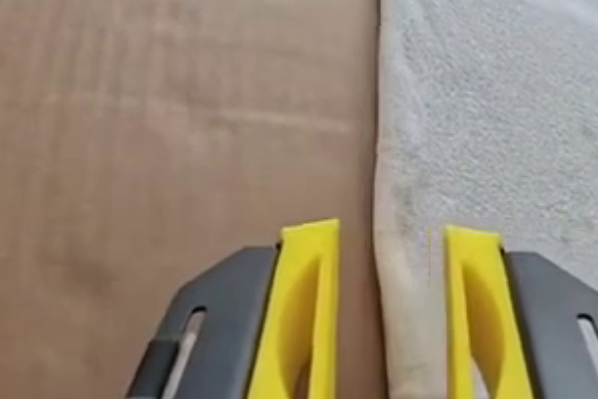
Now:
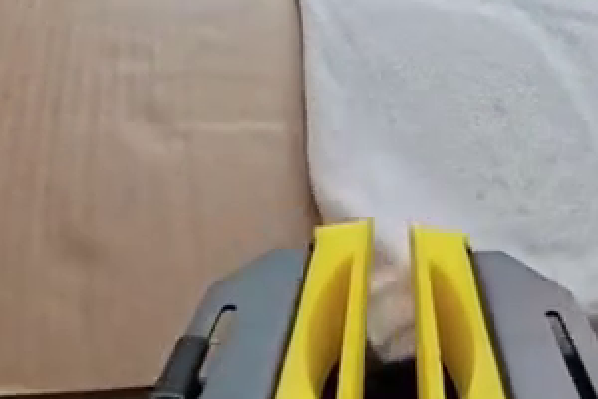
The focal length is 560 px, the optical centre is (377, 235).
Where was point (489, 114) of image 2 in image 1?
[577, 140]
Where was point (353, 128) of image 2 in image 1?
[432, 142]
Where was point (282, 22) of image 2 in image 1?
out of view
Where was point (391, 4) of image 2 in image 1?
out of view
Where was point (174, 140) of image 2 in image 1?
[216, 134]
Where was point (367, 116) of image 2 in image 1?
[448, 128]
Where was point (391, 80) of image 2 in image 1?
[476, 85]
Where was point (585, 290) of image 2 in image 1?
out of view
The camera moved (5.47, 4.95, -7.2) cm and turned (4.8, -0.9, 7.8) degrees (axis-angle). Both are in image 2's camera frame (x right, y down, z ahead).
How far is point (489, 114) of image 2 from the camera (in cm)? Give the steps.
Match in image 1: (577, 140)
Lens distortion: too large to triangulate
Estimated depth ~ 50.6 cm
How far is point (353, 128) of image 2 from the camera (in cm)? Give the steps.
Match in image 1: (432, 142)
Lens distortion: small
With the camera's turn undone = (432, 142) rotated by (-4.8, 0.9, -7.8) degrees = (430, 182)
Disparity in x = 430 - 353 = 77 px
Pixels from centre = 430 - 377 = 53 px
Depth = (focal length * move right - pixels from centre * move ahead) / disparity = (560 * 5.47 - 53 * (-7.2)) / 77 = (3063.2 - (-381.6)) / 77 = 3444.8 / 77 = 44.7 cm
